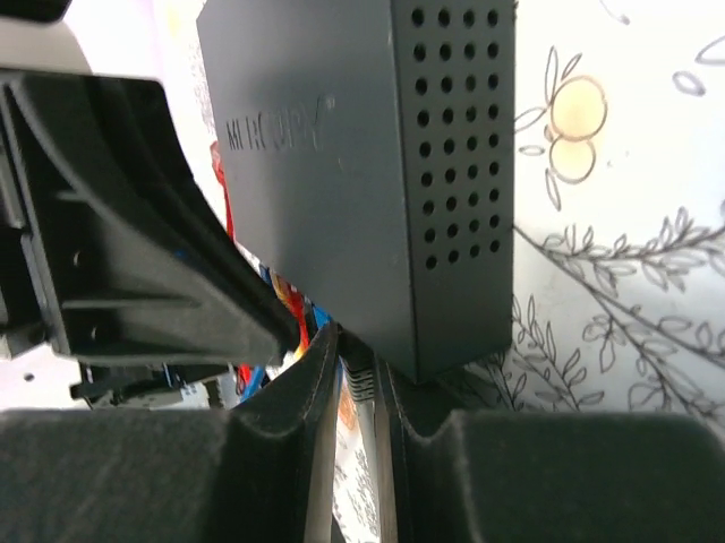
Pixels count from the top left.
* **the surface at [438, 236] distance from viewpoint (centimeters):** 8.3
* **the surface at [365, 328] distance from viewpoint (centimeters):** 11.0
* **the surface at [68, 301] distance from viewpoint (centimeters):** 15.5
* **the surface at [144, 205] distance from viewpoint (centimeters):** 15.3
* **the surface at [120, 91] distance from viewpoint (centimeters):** 16.1
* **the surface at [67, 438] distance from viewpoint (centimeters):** 3.3
